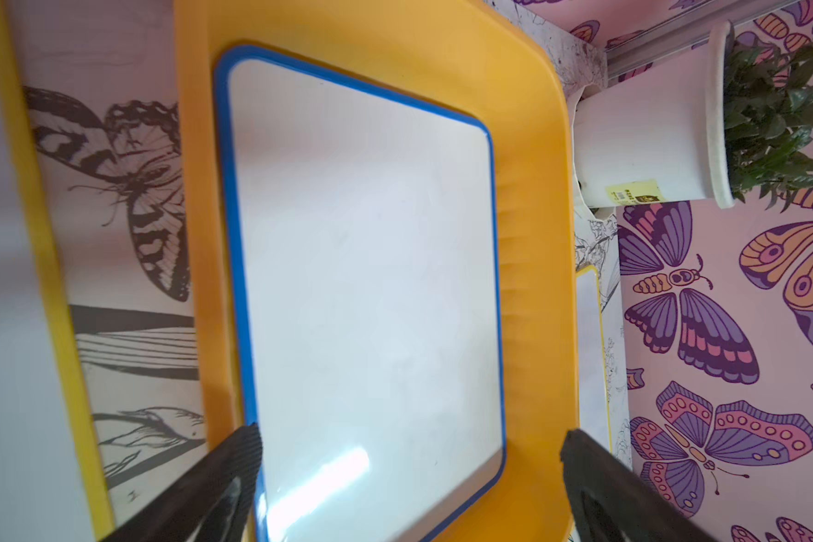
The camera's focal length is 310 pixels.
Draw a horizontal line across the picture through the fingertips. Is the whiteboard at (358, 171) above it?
Yes.

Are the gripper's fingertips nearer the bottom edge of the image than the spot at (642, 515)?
No.

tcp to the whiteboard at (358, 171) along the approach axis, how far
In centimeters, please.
Roughly 13.4 cm.

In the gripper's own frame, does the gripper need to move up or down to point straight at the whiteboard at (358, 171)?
Move up.

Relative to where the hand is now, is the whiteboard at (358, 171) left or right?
Going by the photo, left.

